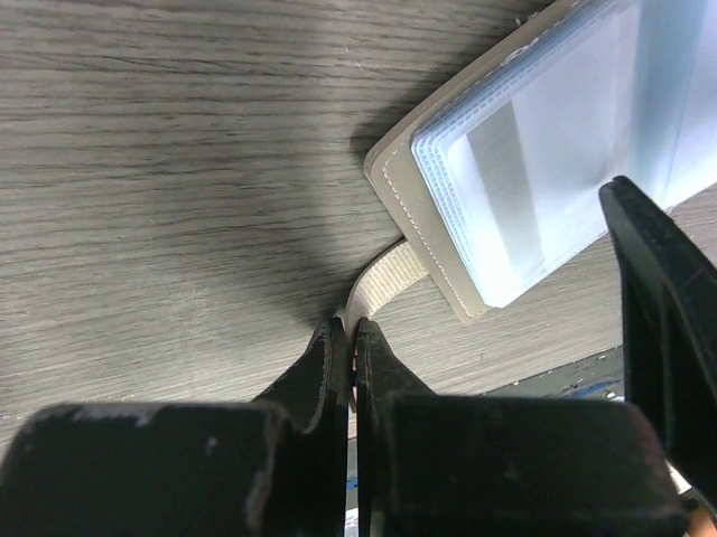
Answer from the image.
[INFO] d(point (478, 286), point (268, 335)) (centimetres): 7.7
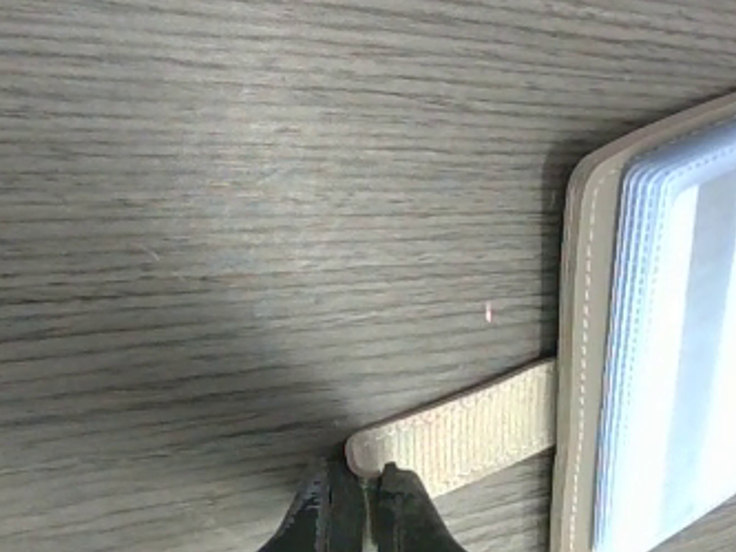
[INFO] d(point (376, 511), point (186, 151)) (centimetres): 5.6
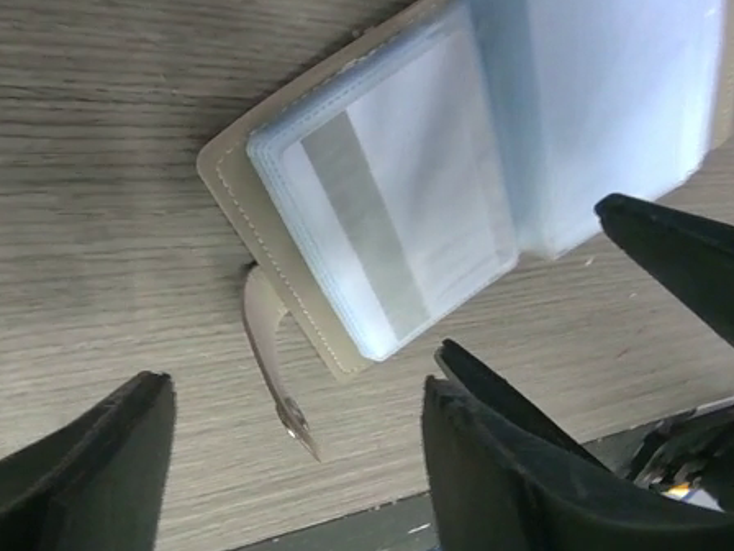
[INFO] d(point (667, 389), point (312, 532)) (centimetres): 23.7
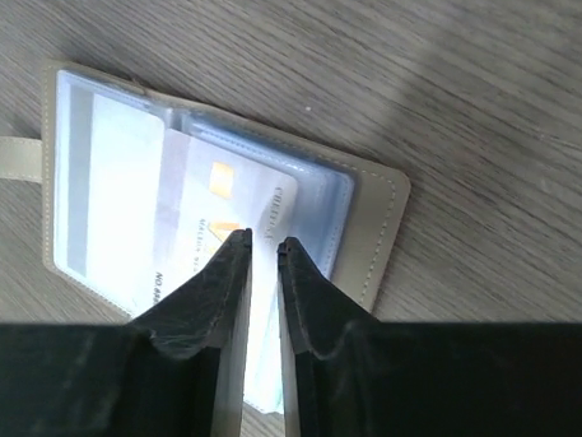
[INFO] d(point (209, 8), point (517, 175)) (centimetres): 11.0
